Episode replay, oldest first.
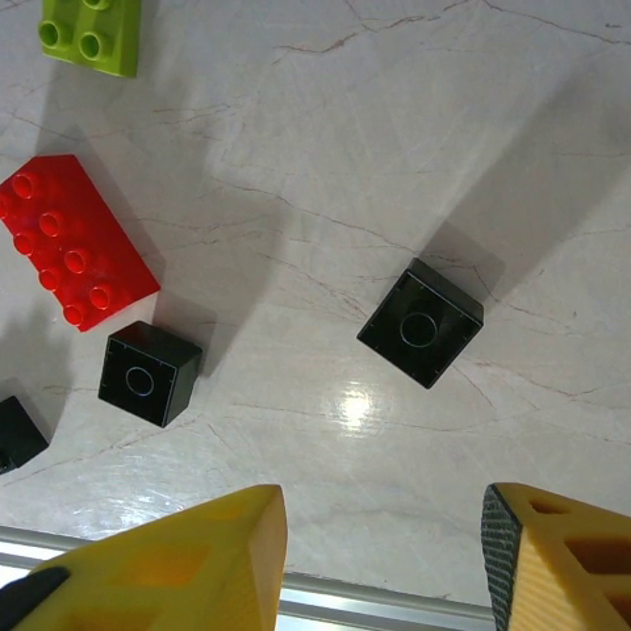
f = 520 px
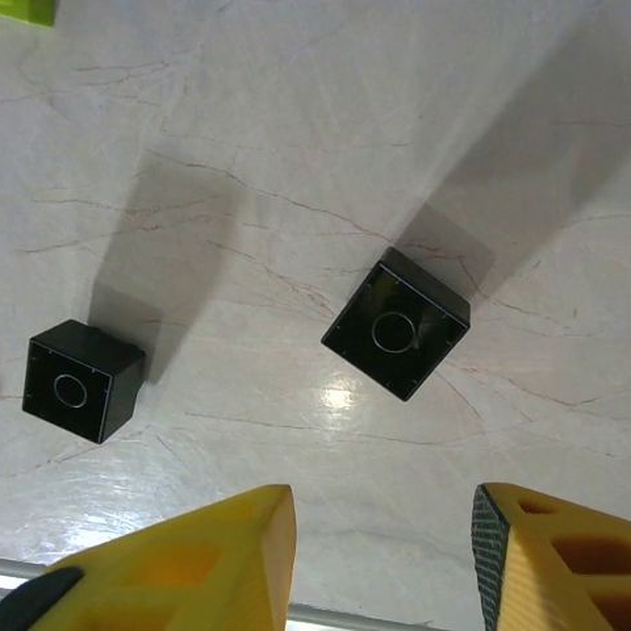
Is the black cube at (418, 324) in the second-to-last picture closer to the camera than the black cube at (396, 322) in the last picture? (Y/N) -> N.
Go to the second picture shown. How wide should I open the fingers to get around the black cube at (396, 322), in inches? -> 1.2 inches.
